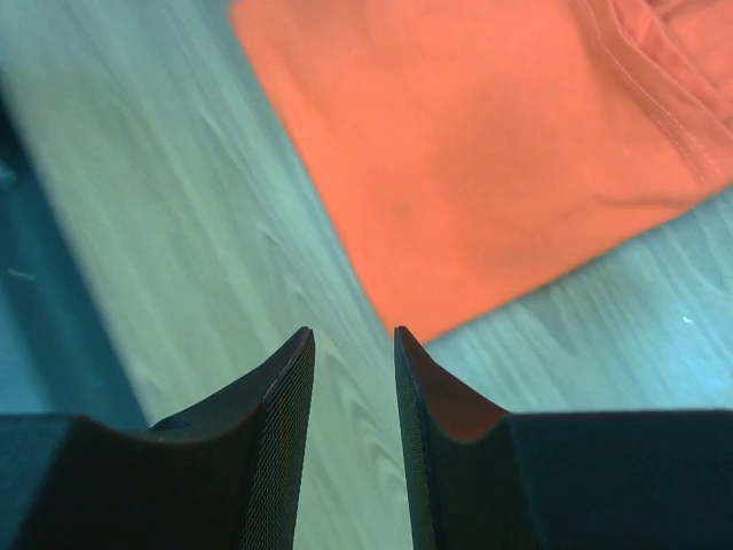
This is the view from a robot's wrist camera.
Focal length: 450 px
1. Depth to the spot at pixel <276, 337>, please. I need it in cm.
31.0 cm.
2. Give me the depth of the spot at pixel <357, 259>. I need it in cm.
27.8 cm.
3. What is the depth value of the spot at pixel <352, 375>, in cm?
28.9 cm.
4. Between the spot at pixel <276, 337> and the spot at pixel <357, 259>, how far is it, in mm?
83 mm.
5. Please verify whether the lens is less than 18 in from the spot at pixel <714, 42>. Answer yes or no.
Yes.
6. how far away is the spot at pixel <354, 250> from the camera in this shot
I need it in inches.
11.0 in.
